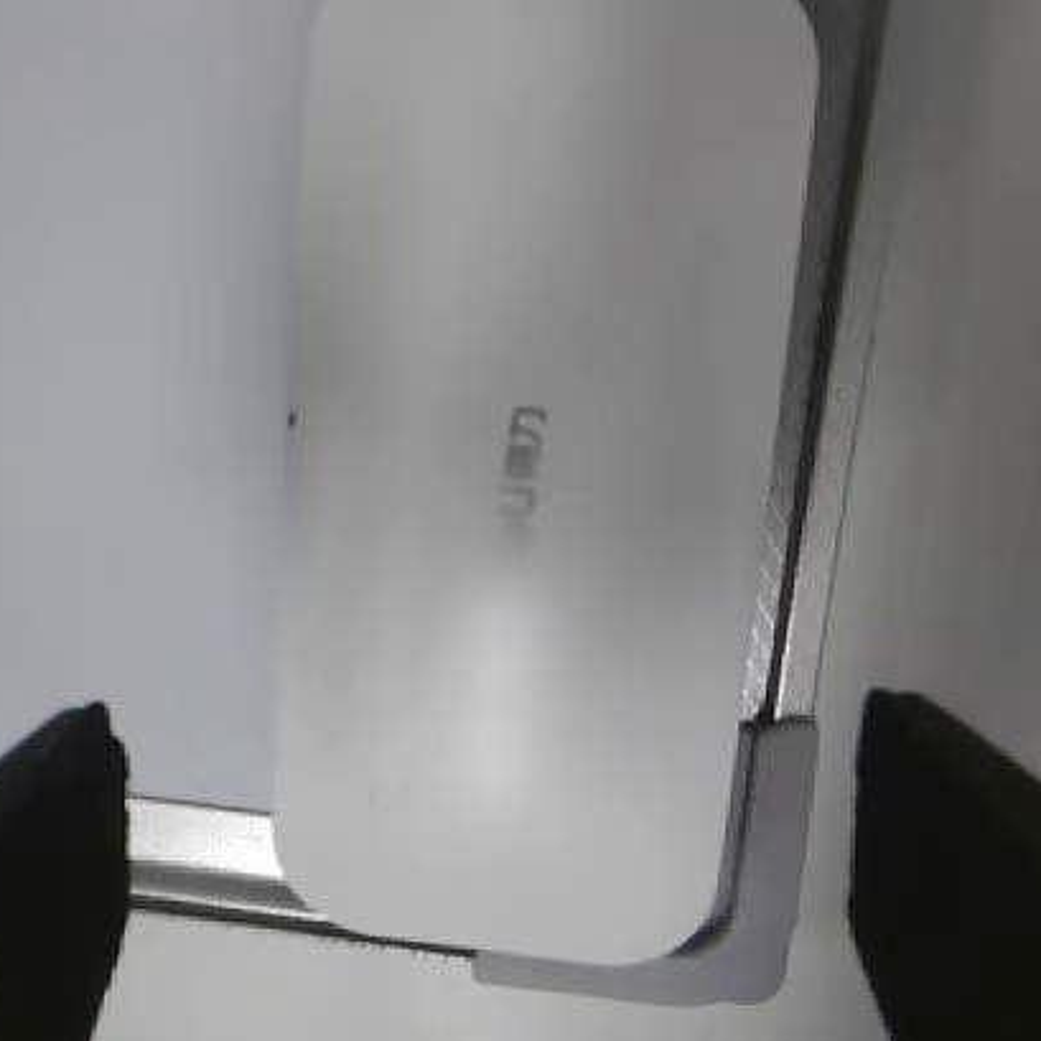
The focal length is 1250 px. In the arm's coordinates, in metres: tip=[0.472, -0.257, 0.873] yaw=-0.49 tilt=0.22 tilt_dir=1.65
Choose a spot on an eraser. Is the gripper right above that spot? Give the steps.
Eraser: at (528, 441)
Spot straight below the gripper: (520, 619)
Offset right in the image ≈ 0.001 m
Offset up in the image ≈ 0.024 m
Image right, in the arm's axes = (cos(yaw), sin(yaw)) = (cos(-0.49), sin(-0.49)) = (0.882, -0.471)
Image up, in the arm's axes = (-sin(yaw), cos(yaw)) = (0.471, 0.882)
Move = offset right × image right + offset up × image up = 0.001 × (0.882, -0.471) + 0.024 × (0.471, 0.882) = (0.012, 0.021) m
Target = tip + move = (0.472, -0.257) + (0.012, 0.021) = (0.484, -0.236) m
Length of the move = √(0.012² + 0.021²) = 0.024 m
Lined up (within 0.02 m)? 0.024 ≥ 0.02, so no
